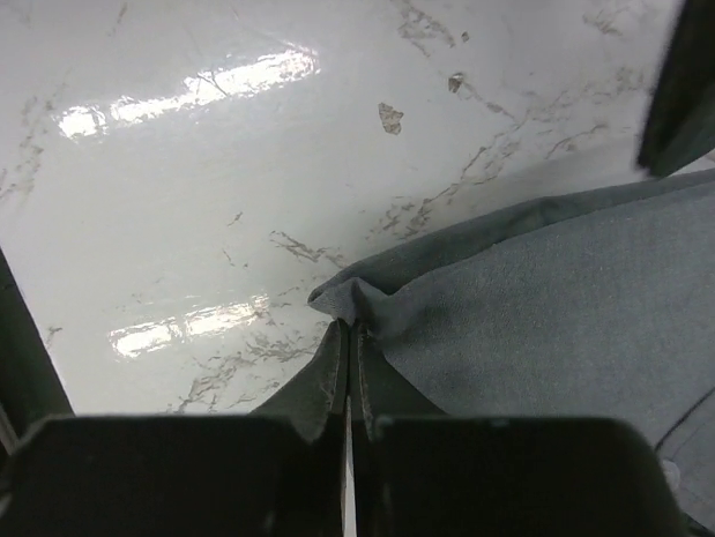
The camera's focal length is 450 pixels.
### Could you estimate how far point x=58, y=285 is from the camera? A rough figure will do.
0.16m

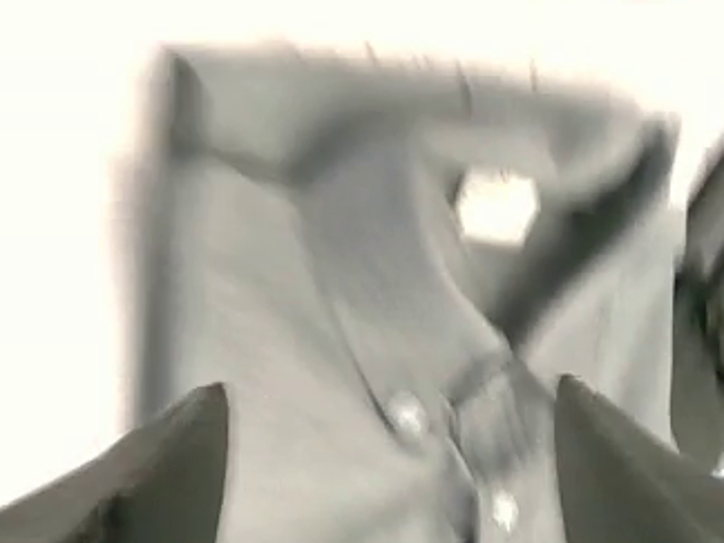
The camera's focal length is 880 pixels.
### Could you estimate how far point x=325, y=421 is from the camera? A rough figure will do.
0.30m

